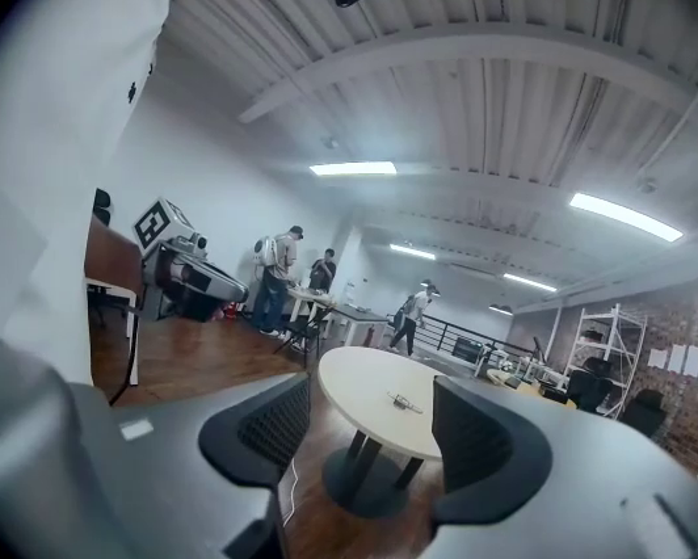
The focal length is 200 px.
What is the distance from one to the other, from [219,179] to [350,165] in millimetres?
1381

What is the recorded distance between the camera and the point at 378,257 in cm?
428.0

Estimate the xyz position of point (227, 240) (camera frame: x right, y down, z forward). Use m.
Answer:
(-1.363, -0.439, 2.066)

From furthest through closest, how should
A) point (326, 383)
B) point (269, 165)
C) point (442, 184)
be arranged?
point (269, 165)
point (442, 184)
point (326, 383)

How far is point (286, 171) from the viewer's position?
2342 millimetres

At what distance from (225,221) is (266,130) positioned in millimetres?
1131

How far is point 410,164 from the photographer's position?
188.0cm

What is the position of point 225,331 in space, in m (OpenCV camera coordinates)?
(-1.287, 0.514, 1.859)

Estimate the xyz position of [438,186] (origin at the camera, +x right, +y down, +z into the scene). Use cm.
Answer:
(84.1, -90.4, 168.8)

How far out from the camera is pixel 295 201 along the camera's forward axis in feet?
8.520

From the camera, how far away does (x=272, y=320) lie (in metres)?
2.222

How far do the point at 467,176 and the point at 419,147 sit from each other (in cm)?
52.8

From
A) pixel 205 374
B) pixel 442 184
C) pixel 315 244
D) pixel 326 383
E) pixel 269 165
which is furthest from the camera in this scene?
pixel 315 244

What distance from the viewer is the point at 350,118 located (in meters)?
1.528

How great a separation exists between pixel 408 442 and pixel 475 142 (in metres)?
1.929

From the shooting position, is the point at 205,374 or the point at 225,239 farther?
the point at 225,239

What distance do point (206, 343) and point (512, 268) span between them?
4.682 m

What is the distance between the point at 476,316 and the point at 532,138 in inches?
152.27

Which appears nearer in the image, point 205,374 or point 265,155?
point 205,374

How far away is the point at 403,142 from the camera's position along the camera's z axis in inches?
62.89

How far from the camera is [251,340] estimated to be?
1902 mm

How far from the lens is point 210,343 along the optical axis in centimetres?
153.2
